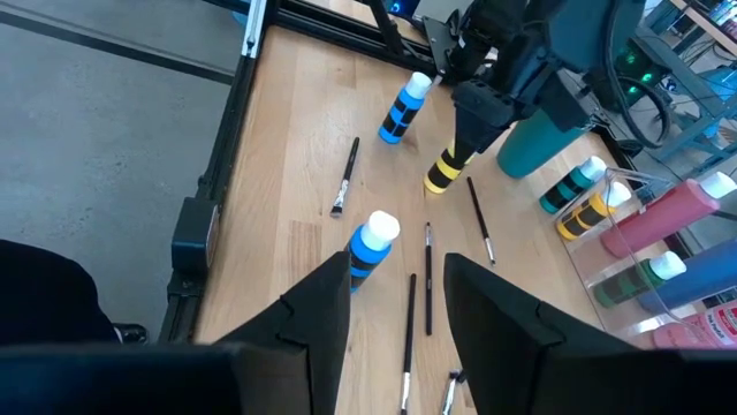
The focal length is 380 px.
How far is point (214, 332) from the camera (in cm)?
30.1
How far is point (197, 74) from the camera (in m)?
1.61
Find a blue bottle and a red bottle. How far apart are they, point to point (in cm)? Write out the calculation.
Blue bottle: pixel (410, 99), depth: about 47.3 cm
Red bottle: pixel (689, 202), depth: about 47.1 cm
Gap in the image plane: about 37.7 cm
Depth gap = 47.3 - 47.1 = 0.2 cm
Straight-line distance = sqrt(gap in the image plane^2 + depth gap^2) = sqrt(37.7^2 + 0.2^2) = 37.7 cm
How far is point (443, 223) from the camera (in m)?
0.47
